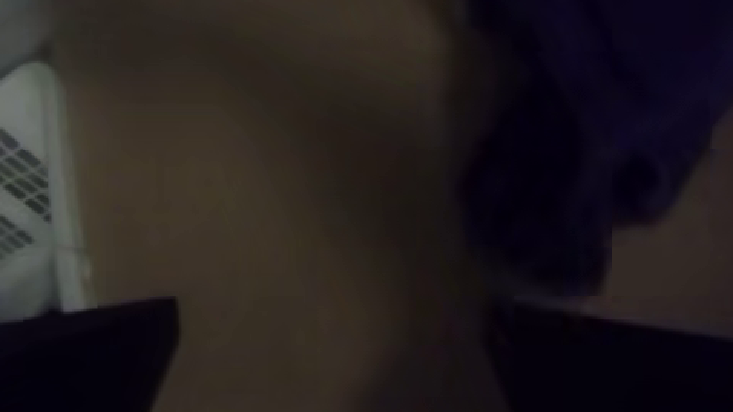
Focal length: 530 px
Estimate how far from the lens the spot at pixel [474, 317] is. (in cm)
29.7
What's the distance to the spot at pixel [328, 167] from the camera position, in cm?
34.7
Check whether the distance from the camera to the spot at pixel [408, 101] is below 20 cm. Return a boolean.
False
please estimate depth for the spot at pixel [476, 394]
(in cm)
28.1
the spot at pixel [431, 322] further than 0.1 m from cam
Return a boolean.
True
